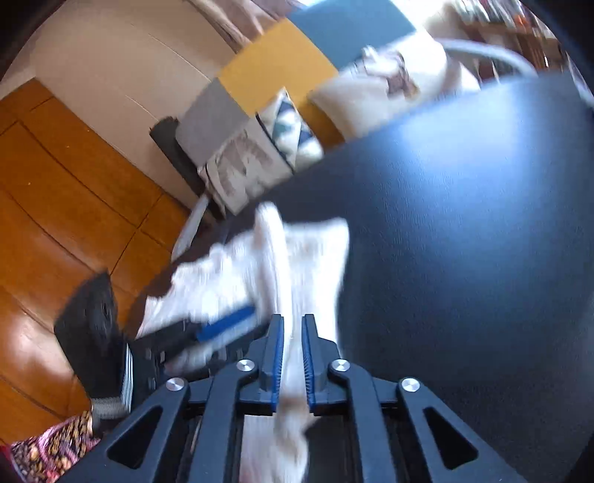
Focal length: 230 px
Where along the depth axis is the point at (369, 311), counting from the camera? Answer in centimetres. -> About 14.5 centimetres.
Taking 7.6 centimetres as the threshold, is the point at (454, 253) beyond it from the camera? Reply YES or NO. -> YES
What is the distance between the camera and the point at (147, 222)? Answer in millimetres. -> The depth is 1207 millimetres.
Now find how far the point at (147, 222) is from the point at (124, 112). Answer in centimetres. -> They're about 74.9 centimetres apart.
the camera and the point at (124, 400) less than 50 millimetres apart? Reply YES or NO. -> NO
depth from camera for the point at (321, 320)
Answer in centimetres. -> I'd estimate 14.9 centimetres.
